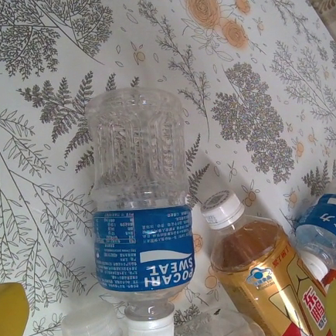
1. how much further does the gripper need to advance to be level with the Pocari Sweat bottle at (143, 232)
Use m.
0.069 metres from the fingertips.
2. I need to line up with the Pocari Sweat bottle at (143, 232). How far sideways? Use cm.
That's 1.7 centimetres left.
